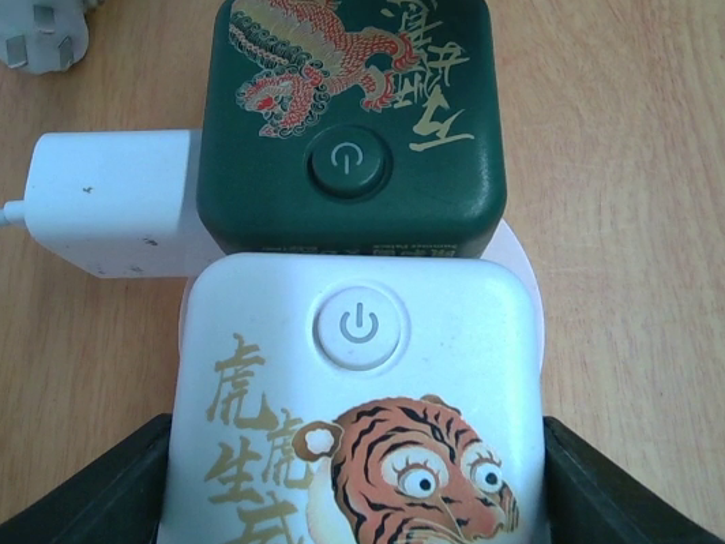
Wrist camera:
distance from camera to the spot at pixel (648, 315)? About 6.8 in from the camera.
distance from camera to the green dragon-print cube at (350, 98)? About 3.8 in from the camera.
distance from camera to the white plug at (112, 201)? About 4.4 in from the camera.
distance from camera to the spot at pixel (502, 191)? About 3.7 in from the camera.
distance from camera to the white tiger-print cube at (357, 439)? About 3.1 in from the camera.
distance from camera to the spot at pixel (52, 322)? About 7.0 in from the camera.
